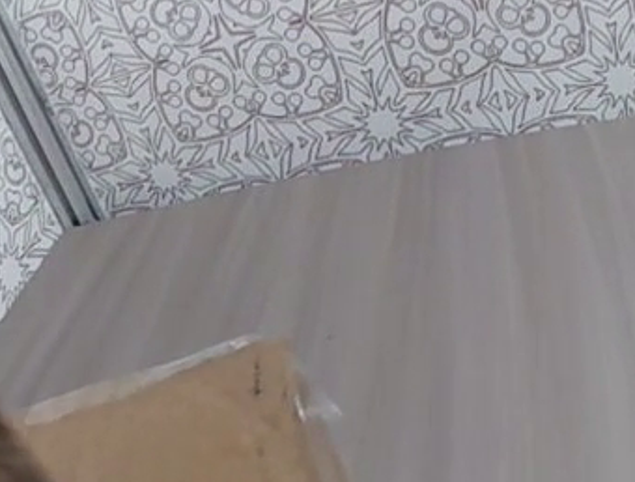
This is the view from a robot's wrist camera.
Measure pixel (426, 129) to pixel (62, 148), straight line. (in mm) It comes to 332 mm.
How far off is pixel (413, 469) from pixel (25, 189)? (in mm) roughly 492 mm
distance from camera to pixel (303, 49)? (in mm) Looks like 642 mm.
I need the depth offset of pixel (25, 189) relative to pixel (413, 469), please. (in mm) Around 354 mm, I think.
